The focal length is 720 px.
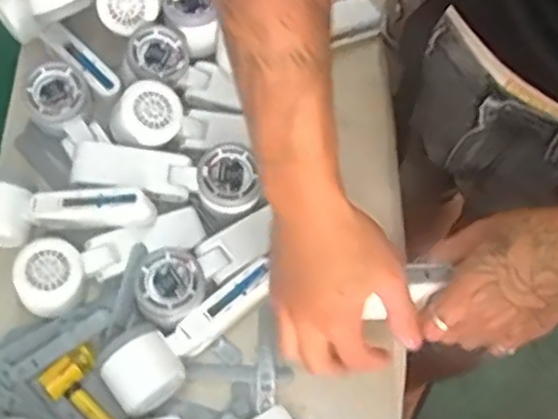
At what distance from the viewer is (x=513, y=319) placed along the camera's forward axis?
0.517 metres

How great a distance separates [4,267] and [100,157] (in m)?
0.133

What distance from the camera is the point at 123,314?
2.012ft

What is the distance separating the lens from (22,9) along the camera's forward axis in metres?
0.676

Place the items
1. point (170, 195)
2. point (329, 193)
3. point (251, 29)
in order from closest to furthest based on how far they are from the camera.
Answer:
point (251, 29) → point (329, 193) → point (170, 195)

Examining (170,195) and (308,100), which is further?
(170,195)

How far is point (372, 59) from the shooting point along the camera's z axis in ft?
2.364

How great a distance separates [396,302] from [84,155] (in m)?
0.298

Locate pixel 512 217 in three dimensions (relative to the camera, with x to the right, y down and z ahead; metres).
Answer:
(0.169, 0.006, 0.527)

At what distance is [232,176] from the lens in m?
0.631

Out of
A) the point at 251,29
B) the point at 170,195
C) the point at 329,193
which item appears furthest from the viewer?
the point at 170,195

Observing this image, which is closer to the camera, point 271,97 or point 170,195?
point 271,97

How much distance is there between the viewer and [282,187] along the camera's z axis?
0.489 metres

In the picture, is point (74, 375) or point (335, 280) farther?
point (74, 375)

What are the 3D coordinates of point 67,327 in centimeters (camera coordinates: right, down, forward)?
(-18.0, 10.0, 60.6)

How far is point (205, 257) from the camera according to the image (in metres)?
0.616

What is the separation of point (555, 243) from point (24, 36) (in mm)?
515

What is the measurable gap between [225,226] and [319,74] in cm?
21.2

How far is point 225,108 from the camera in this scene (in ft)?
2.249

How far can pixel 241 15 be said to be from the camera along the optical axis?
1.430ft

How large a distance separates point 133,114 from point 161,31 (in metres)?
0.092

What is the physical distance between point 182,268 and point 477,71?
0.940 feet

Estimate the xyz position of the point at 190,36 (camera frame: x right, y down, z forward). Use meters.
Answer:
(-0.084, -0.164, 0.683)
